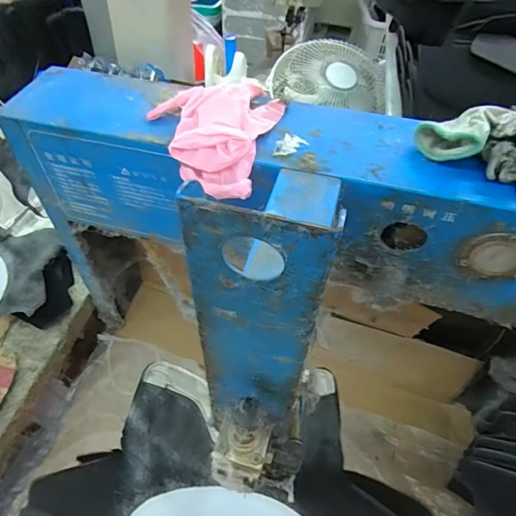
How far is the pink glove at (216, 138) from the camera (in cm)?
39.9
